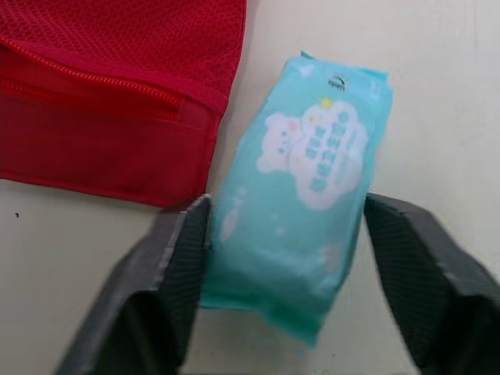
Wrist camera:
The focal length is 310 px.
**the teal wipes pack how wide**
4.3 cm.

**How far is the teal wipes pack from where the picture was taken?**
8.9 cm.

